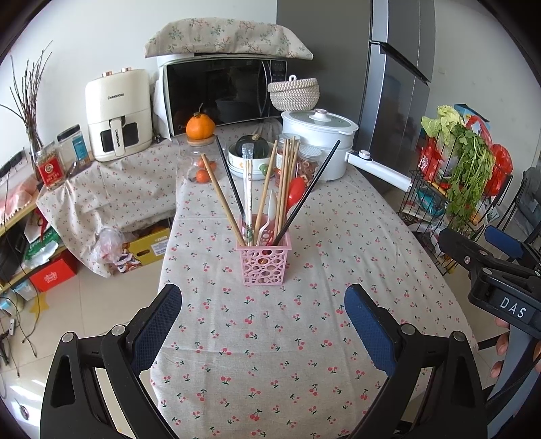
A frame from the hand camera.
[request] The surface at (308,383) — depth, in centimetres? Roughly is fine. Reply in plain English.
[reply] The depth at the surface at (308,383) is 23 cm.
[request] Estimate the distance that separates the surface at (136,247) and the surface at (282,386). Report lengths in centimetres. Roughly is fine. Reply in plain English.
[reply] The 3D distance between the surface at (136,247) and the surface at (282,386) comes to 68 cm.
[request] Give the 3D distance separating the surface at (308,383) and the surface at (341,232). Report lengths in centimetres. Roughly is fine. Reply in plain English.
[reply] The real-world distance between the surface at (308,383) and the surface at (341,232) is approximately 34 cm.
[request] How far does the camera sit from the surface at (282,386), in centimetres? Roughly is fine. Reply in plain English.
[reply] Looking through the camera, the surface at (282,386) is about 23 cm away.
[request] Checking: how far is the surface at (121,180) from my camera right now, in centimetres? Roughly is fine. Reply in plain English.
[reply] As far as I can tell, the surface at (121,180) is 56 cm from the camera.
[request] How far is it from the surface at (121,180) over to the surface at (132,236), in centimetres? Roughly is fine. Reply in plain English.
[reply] A string stretched from the surface at (121,180) to the surface at (132,236) would measure 21 cm.
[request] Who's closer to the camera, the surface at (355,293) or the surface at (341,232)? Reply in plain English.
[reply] When the surface at (355,293) and the surface at (341,232) are compared by distance to the camera, the closer is the surface at (355,293).
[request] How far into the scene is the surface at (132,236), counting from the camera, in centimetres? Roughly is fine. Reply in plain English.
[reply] The surface at (132,236) lies at roughly 66 cm from the camera.
